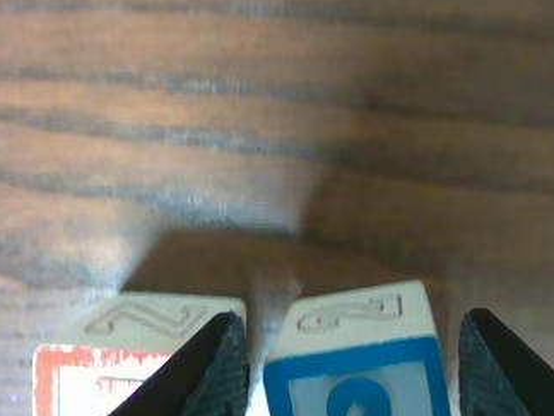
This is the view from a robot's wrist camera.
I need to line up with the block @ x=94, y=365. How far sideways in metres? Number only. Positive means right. -0.042
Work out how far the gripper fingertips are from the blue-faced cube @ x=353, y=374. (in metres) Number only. 0.008
